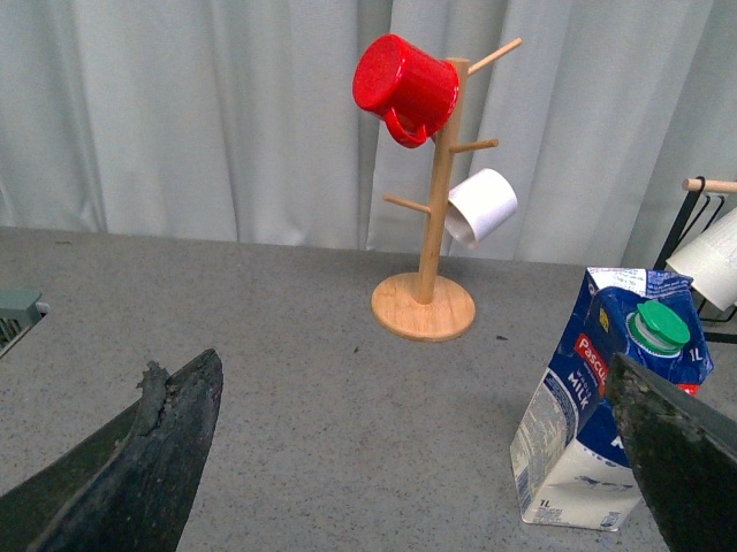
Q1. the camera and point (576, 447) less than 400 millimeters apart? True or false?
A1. true

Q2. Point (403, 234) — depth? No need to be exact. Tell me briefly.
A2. Measured from the camera, point (403, 234) is 69 centimeters away.

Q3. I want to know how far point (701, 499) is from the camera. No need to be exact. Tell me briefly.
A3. In this image, the depth of point (701, 499) is roughly 8 centimeters.

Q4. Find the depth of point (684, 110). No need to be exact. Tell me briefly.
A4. Point (684, 110) has a depth from the camera of 60 centimeters.

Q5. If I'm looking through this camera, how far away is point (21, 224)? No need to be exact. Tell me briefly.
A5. Looking through the camera, point (21, 224) is about 71 centimeters away.

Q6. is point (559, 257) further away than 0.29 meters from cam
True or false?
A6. true

